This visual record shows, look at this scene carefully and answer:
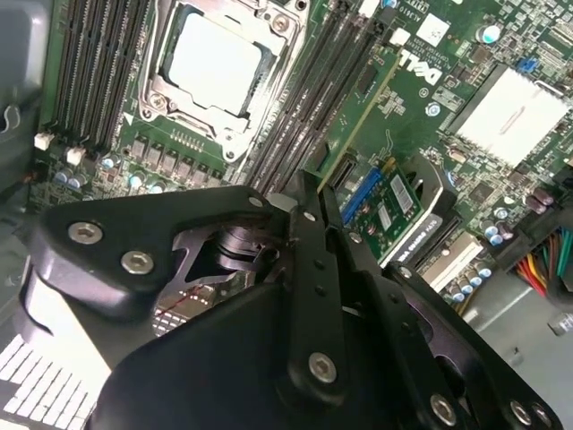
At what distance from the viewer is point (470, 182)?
22.6 centimetres

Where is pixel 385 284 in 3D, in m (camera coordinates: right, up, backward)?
(0.028, -0.020, -0.099)

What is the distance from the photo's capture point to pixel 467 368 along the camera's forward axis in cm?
9.2

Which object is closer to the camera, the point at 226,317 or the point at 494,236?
the point at 226,317

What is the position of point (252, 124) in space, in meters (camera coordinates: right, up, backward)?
(-0.020, 0.053, -0.212)

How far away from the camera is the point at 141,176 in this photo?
0.772 ft

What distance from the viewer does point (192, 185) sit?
239 mm

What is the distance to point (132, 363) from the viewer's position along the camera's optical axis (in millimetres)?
57

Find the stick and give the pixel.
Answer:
[361, 122]

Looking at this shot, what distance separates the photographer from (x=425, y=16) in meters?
0.180

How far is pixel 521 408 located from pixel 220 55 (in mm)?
191

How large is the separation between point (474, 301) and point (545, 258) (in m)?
0.066

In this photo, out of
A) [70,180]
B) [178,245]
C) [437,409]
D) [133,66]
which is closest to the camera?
[437,409]

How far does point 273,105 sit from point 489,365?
0.166 m

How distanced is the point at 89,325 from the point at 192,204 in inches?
1.59

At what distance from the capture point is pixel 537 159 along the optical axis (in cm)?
21.5

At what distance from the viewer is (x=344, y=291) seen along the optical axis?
0.356 feet
